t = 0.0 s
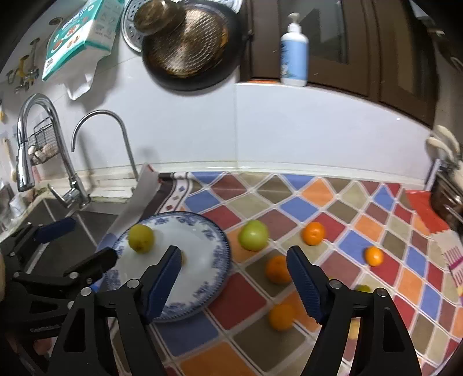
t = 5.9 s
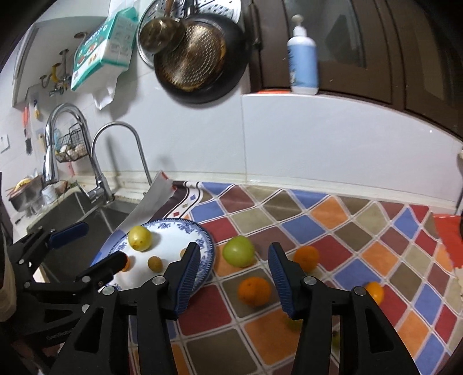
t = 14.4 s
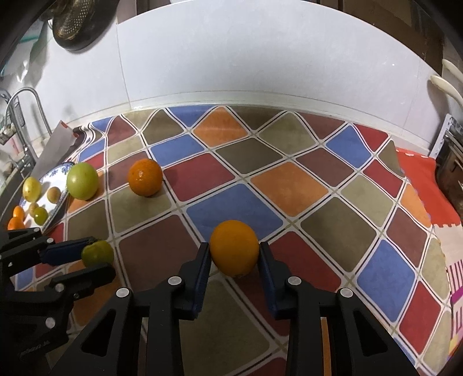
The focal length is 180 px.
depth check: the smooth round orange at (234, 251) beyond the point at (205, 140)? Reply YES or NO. NO
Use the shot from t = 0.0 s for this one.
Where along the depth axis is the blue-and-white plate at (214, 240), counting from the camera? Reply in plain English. Depth: 0.291 m.
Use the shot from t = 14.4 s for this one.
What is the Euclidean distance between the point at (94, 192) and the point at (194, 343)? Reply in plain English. The distance is about 0.207 m.
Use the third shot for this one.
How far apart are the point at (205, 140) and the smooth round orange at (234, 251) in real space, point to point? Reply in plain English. It's about 0.204 m.
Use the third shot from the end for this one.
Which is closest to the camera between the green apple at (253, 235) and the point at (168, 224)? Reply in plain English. I'd say the green apple at (253, 235).
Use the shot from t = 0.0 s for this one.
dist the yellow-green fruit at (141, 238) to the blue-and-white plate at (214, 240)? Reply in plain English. Best guess: 0.122 m.
